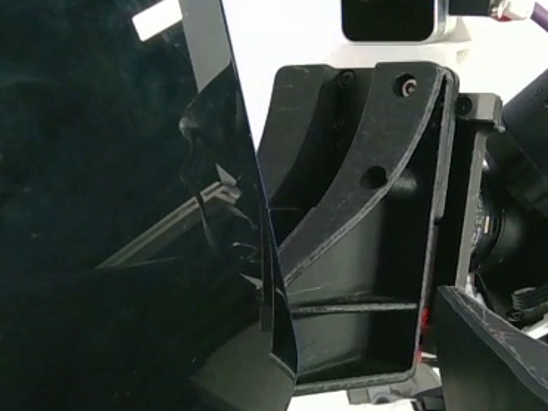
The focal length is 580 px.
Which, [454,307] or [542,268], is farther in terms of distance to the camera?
[542,268]

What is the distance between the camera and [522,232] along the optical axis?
25.5 cm

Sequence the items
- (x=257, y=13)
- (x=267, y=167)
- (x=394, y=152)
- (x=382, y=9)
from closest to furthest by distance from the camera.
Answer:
1. (x=394, y=152)
2. (x=267, y=167)
3. (x=382, y=9)
4. (x=257, y=13)

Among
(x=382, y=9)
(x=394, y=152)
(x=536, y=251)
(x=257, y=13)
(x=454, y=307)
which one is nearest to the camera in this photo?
(x=454, y=307)

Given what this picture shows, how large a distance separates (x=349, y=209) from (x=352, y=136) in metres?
0.043

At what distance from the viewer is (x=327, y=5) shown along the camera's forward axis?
0.536m

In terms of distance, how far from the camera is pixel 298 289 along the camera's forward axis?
0.167 m

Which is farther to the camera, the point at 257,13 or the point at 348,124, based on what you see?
the point at 257,13

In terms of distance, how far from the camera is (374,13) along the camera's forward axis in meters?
0.218

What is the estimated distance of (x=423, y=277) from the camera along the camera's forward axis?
17.9 cm

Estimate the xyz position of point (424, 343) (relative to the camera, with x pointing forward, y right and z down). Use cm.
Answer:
(18.8, 5.0, 4.6)

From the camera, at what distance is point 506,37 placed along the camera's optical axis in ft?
1.899

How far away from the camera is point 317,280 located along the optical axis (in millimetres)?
170

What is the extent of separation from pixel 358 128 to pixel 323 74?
0.032 metres

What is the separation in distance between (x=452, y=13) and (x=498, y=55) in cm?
42.0

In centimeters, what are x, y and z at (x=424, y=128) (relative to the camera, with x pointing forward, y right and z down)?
(17.3, 4.6, -2.3)

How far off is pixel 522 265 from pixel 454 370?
0.160m

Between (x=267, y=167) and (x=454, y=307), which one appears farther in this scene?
(x=267, y=167)

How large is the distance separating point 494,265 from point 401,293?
3.88 inches

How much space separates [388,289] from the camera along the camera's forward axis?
0.603 feet

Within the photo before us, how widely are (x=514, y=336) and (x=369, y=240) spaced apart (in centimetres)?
8.0

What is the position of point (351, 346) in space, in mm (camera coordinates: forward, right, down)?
(181, 25, 45)

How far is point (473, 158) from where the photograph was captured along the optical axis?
0.619 feet
